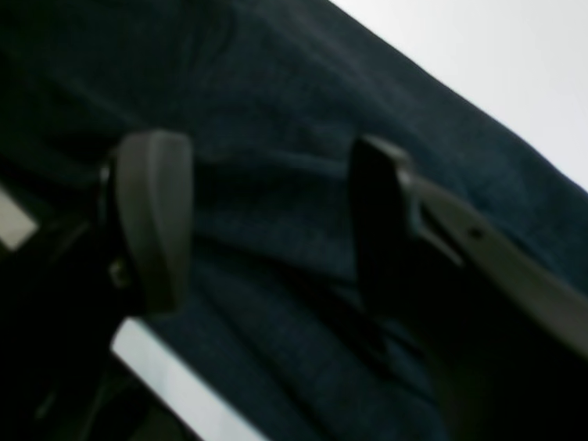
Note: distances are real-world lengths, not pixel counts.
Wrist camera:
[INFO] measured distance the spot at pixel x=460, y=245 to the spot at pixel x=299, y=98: 10.2 centimetres
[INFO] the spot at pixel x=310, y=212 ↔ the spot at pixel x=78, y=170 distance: 8.2 centimetres
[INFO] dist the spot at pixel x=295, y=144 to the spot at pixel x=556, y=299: 10.9 centimetres
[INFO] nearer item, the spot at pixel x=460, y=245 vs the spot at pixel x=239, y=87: the spot at pixel x=460, y=245
